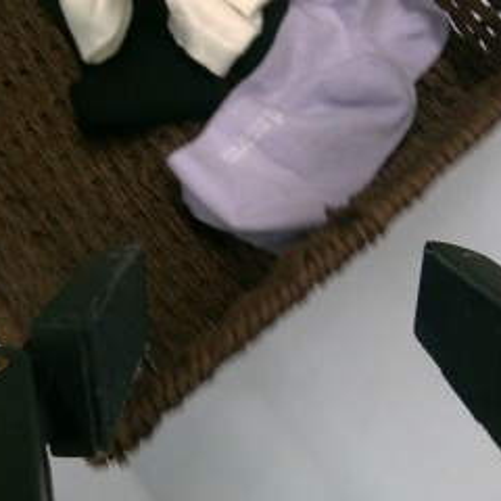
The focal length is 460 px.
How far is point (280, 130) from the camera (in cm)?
22.7
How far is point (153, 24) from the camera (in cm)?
23.8
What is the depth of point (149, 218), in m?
0.244
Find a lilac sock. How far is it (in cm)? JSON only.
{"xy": [301, 134], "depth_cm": 22.9}
